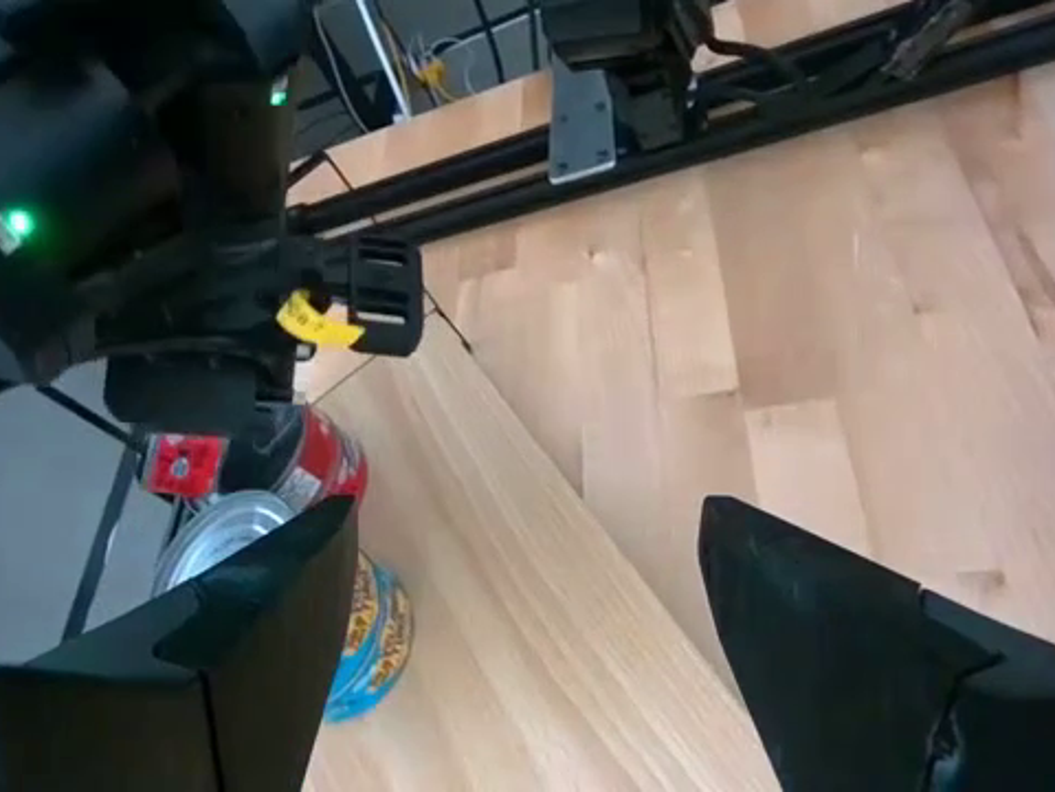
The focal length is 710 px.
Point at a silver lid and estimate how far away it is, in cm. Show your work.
Pixel: (247, 513)
Edges: (159, 566), (276, 496)
Size in the image = sqrt((276 - 159)**2 + (566 - 496)**2) = 136 px
Real size ~ 6.1 cm
Depth = focal length * real size / size in the image = 710 * 6.1 / 136 = 31.8 cm
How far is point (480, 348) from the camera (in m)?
0.502
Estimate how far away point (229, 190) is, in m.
0.225
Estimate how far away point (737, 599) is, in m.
0.094
